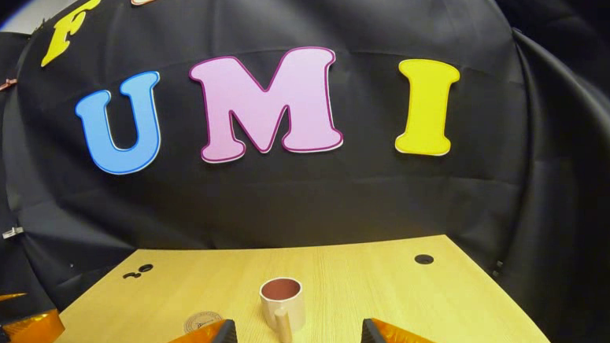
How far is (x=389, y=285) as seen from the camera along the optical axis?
18.65 inches

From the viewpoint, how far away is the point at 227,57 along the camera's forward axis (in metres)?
0.483

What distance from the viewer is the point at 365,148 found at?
0.565 meters

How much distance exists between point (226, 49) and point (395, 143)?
0.447 m

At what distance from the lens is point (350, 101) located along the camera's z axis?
53.2 centimetres

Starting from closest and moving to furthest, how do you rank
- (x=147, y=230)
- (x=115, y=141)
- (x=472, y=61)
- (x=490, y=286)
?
(x=490, y=286) < (x=472, y=61) < (x=115, y=141) < (x=147, y=230)

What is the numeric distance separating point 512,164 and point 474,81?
0.303 meters

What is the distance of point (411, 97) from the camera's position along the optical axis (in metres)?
0.519

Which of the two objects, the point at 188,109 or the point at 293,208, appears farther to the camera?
the point at 293,208

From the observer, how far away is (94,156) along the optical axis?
0.541 m

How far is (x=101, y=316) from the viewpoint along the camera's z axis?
13.94 inches

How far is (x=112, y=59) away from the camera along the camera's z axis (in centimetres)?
44.4

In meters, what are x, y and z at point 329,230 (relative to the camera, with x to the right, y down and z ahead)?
(0.065, 0.173, 0.644)

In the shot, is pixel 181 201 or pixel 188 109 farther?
pixel 181 201

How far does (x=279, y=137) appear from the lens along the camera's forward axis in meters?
0.554

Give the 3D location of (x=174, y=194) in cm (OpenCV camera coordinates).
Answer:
(-34.3, 5.9, 60.1)

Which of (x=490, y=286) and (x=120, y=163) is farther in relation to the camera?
(x=120, y=163)

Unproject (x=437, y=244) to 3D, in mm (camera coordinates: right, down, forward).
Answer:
(376, 218, 616)

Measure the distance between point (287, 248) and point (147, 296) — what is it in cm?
40.7

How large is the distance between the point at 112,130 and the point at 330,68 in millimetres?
573

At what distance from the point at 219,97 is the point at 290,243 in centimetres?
45.9

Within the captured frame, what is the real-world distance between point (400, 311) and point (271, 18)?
2.351 ft

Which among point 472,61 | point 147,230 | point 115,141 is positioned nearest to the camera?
point 472,61
